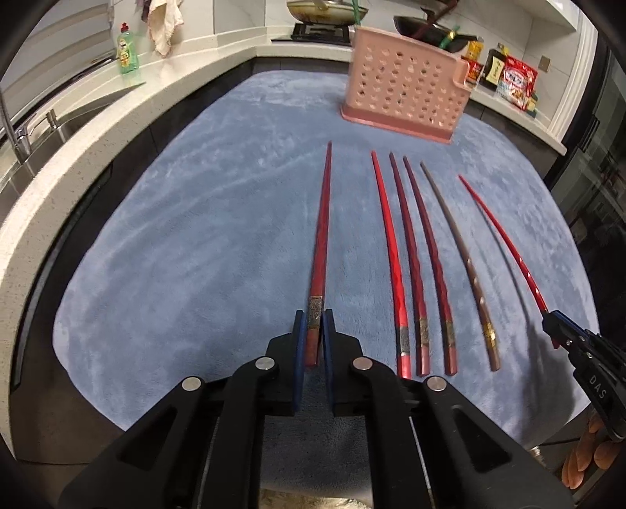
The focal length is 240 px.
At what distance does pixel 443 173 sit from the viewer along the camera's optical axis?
26.0 cm

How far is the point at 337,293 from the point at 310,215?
71 mm

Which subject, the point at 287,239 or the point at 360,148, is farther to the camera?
the point at 360,148

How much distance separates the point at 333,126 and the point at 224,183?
0.566 feet

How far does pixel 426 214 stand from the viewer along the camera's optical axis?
209 millimetres

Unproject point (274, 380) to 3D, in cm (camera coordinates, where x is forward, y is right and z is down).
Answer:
(7.2, -1.3, 4.2)

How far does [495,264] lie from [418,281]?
107 mm

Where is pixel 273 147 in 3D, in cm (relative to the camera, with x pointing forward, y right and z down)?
(24.7, -4.5, -11.8)

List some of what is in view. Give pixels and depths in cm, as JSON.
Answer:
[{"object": "dark red chopstick", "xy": [321, 250], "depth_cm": 17.5}]

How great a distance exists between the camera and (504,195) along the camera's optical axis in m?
0.262

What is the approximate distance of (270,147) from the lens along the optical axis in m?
0.247

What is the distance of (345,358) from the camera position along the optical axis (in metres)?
0.083

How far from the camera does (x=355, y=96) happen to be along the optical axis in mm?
279

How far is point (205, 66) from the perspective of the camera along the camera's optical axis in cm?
33.2

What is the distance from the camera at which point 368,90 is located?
0.265m

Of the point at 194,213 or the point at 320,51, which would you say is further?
the point at 320,51

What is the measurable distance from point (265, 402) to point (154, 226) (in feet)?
0.594

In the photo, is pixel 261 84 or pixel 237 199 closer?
pixel 237 199
